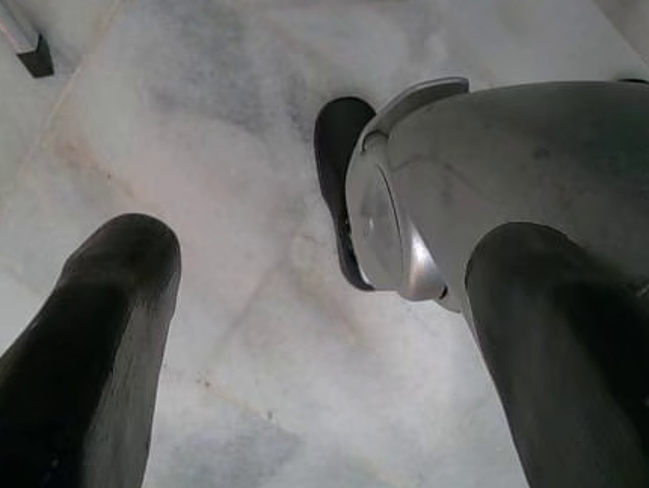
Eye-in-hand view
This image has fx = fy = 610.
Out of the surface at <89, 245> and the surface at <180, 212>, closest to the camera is the surface at <89, 245>.
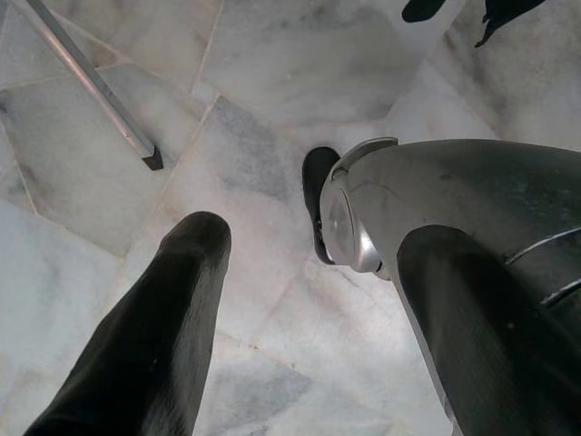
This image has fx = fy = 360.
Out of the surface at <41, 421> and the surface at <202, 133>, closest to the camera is the surface at <41, 421>.
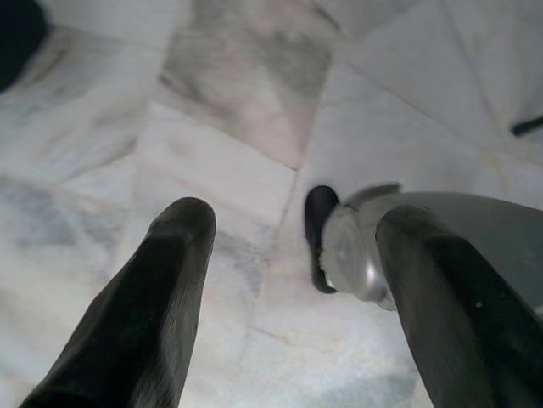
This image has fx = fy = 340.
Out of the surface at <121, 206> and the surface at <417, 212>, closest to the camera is the surface at <417, 212>.
